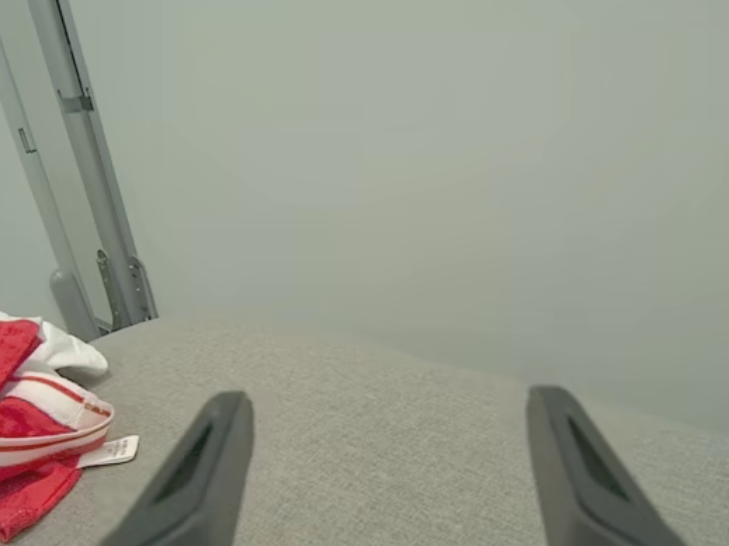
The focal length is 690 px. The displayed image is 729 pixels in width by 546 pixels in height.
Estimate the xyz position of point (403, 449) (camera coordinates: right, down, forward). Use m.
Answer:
(0.022, 0.096, 0.368)

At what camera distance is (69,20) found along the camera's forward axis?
3.483 feet

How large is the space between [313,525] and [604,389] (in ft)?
1.56

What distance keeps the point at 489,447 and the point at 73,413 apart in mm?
231

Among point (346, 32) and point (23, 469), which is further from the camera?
point (346, 32)

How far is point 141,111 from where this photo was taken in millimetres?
1032

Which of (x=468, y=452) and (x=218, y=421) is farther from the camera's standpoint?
(x=468, y=452)

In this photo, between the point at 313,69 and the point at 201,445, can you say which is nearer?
the point at 201,445

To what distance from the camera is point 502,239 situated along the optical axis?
730 millimetres

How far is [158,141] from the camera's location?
3.383 feet

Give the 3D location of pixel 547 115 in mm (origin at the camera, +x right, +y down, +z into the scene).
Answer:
(168, -141, 656)

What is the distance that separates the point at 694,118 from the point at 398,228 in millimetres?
334

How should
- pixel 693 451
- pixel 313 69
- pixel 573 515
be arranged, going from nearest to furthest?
pixel 573 515 < pixel 693 451 < pixel 313 69

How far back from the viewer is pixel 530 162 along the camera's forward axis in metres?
0.68

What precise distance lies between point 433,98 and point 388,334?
0.972ft

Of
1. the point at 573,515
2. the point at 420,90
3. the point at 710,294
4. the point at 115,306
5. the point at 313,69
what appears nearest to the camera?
the point at 573,515

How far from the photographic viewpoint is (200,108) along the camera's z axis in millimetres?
951

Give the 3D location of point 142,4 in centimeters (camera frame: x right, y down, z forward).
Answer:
(-28.7, -34.6, 94.8)

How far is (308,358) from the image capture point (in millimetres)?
496

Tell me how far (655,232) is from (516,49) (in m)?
0.21

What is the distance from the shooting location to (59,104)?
1076 mm

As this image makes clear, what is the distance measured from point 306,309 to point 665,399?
0.47 m

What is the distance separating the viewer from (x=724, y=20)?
1.788ft
